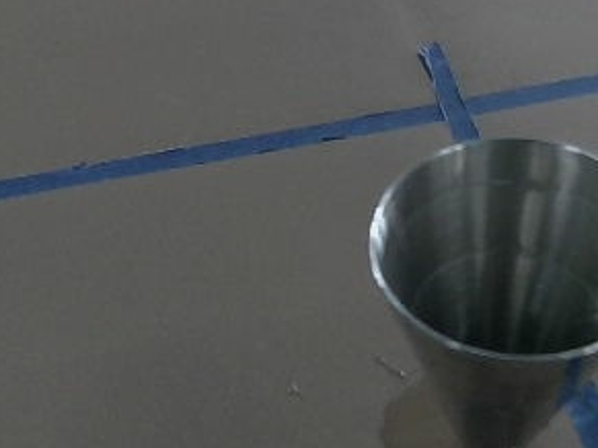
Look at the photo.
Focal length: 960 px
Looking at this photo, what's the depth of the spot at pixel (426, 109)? Roughly 34.9 cm from the viewpoint.
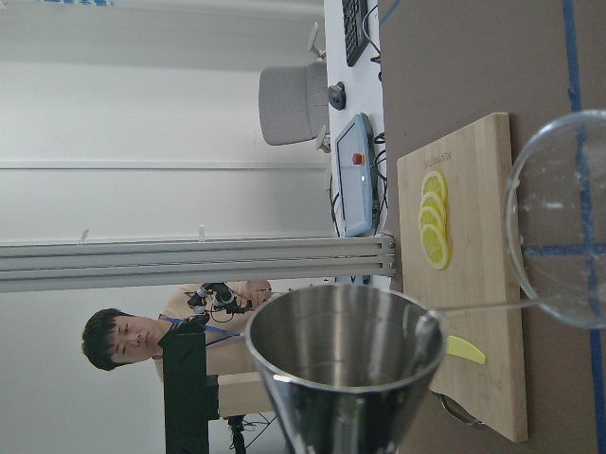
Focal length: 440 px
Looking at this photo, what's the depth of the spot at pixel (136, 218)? Roughly 250.3 cm from the viewpoint.
